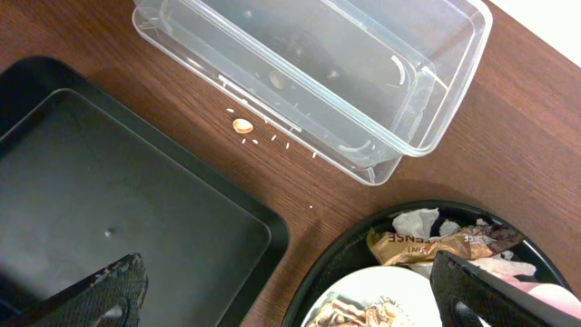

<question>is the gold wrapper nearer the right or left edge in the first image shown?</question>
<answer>right</answer>
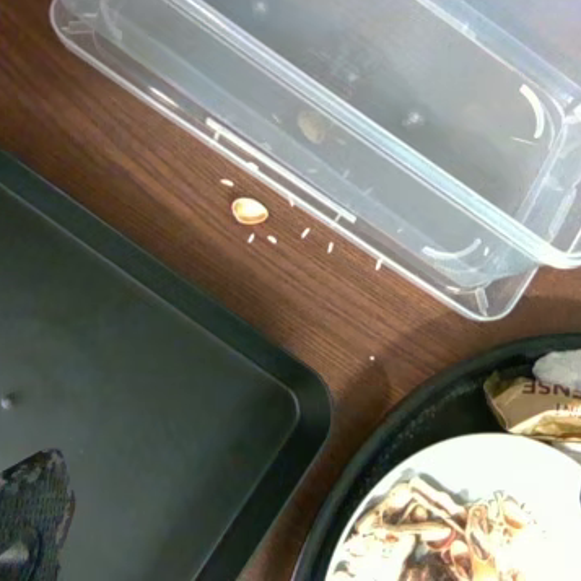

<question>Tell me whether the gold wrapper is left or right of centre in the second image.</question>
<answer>right</answer>
